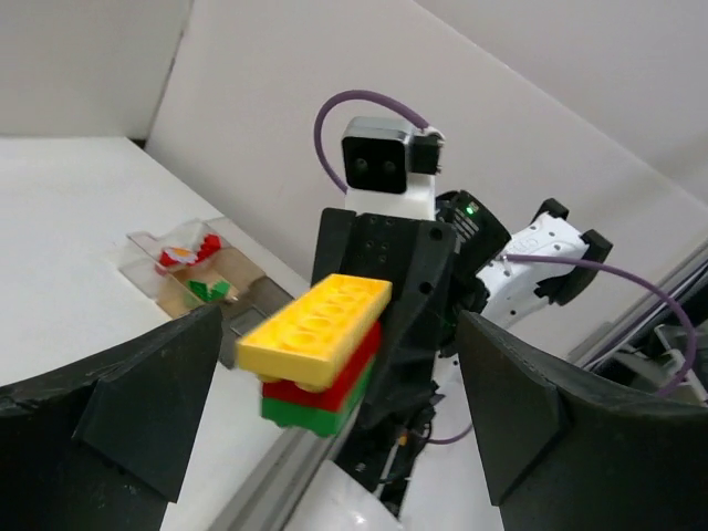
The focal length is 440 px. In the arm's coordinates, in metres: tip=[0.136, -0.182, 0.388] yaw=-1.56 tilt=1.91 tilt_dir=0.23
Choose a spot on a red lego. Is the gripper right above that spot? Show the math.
Red lego: pixel (328, 401)
Spot straight below the gripper: (326, 331)
Gap right in the picture ~ 0.012 m
Gap up in the picture ~ -0.011 m
Picture right, in the arm's axes = (cos(yaw), sin(yaw)) = (cos(-1.56), sin(-1.56)) = (0.011, -1.000)
Picture up, in the arm's axes = (-sin(yaw), cos(yaw)) = (1.000, 0.011)
Move = gap right * picture right + gap up * picture up = 0.012 * (0.011, -1.000) + (-0.011) * (1.000, 0.011) = (-0.011, -0.012) m
New position = tip + move = (0.136, -0.182) + (-0.011, -0.012) = (0.125, -0.194) m
Length of the move = sqrt((-0.011)**2 + (-0.012)**2) = 0.016 m
Lined up (within 0.02 m)? 0.016 < 0.02, so yes
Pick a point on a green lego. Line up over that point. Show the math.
Green lego: pixel (325, 423)
Spot straight below the gripper: (326, 331)
Gap right in the picture ~ 0.016 m
Gap up in the picture ~ -0.013 m
Picture right, in the arm's axes = (cos(yaw), sin(yaw)) = (cos(-1.56), sin(-1.56)) = (0.011, -1.000)
Picture up, in the arm's axes = (-sin(yaw), cos(yaw)) = (1.000, 0.011)
Move = gap right * picture right + gap up * picture up = 0.016 * (0.011, -1.000) + (-0.013) * (1.000, 0.011) = (-0.013, -0.016) m
New position = tip + move = (0.136, -0.182) + (-0.013, -0.016) = (0.123, -0.198) m
Length of the move = sqrt((-0.013)**2 + (-0.016)**2) = 0.021 m
Lined up before the move (within 0.02 m)? 0.021 >= 0.02, so no
